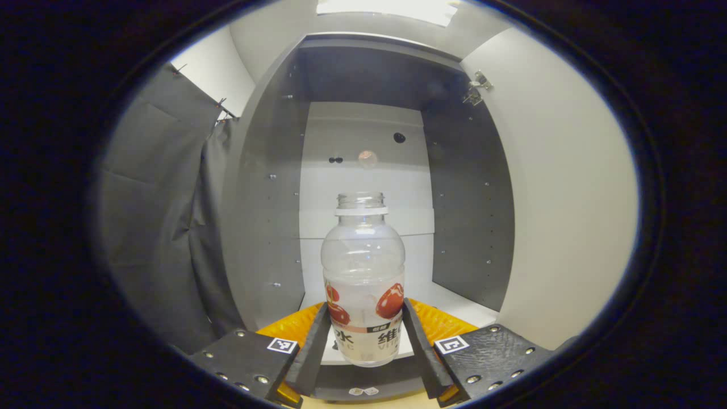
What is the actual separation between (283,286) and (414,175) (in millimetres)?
441

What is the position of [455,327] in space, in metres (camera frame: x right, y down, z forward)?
(0.060, 0.088, 0.080)

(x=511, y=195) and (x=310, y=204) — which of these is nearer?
(x=511, y=195)

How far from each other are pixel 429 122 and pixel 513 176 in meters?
0.34

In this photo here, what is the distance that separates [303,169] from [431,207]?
1.194ft

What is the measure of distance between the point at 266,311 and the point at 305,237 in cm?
25.5

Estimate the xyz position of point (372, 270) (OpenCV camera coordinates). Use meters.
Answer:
(0.007, 0.047, 0.109)

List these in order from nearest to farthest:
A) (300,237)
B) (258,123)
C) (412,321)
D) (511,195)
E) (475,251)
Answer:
1. (412,321)
2. (258,123)
3. (511,195)
4. (475,251)
5. (300,237)

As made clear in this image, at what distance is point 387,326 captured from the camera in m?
0.11

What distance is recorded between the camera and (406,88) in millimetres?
401

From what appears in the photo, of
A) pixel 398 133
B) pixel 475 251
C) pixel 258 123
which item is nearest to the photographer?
pixel 258 123

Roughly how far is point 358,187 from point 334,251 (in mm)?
350

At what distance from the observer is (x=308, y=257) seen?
0.41 m

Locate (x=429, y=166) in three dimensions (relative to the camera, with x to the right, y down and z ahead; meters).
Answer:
(0.197, -0.133, 0.497)

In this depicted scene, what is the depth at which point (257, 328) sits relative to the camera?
0.421 ft

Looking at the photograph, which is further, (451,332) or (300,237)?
(300,237)

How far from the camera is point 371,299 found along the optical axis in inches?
4.16

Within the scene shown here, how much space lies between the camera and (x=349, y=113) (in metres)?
0.48

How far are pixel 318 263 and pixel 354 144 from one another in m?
0.36

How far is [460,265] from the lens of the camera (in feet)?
1.13

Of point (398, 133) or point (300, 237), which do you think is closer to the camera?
point (300, 237)

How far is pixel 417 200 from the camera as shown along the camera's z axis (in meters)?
0.48

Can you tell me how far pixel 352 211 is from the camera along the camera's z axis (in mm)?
120
